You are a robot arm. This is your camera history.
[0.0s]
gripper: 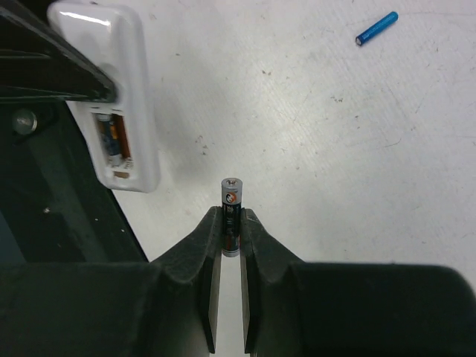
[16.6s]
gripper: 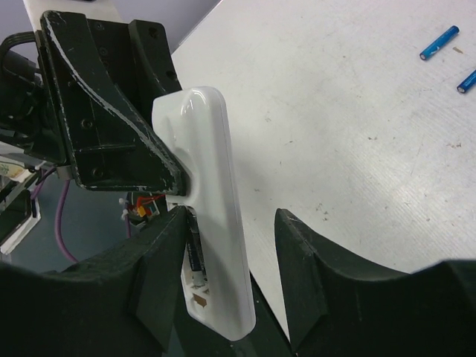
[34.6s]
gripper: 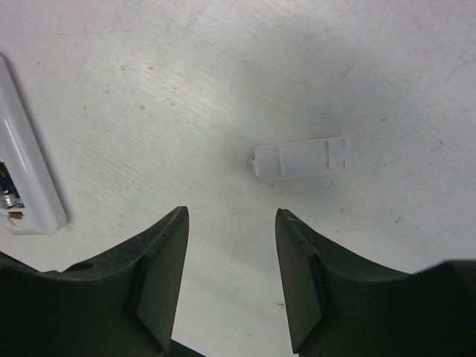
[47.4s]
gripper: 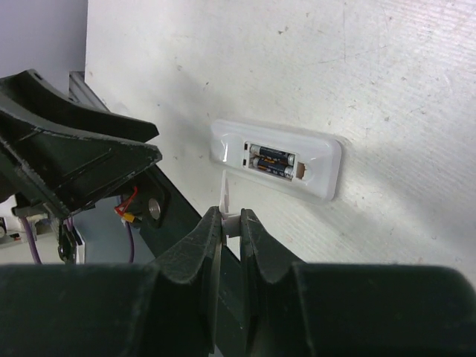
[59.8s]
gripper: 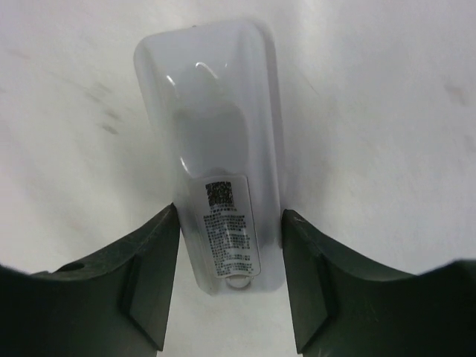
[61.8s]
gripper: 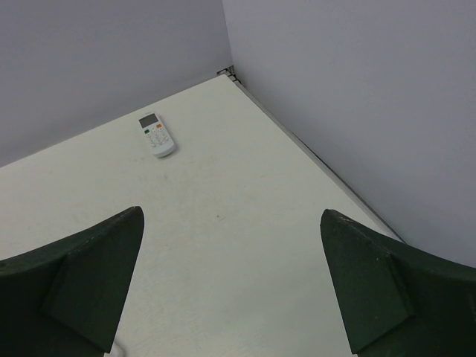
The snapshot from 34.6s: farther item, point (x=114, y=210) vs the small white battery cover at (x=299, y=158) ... point (x=114, y=210)
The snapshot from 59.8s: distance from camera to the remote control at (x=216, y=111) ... 0.112 m
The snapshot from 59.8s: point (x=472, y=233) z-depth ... 0.149 m
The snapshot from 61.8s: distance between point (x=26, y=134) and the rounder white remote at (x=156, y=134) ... 0.311 m
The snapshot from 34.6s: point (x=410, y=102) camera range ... 0.163 m
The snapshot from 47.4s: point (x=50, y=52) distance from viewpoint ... 0.541 m
